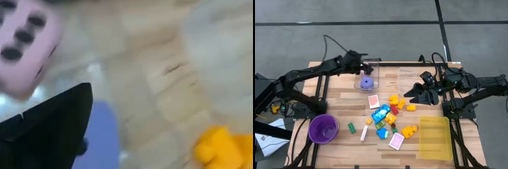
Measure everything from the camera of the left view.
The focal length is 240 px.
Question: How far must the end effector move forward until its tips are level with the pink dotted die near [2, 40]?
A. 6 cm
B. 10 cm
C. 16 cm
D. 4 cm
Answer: B

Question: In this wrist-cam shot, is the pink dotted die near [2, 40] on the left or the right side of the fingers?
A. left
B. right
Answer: A

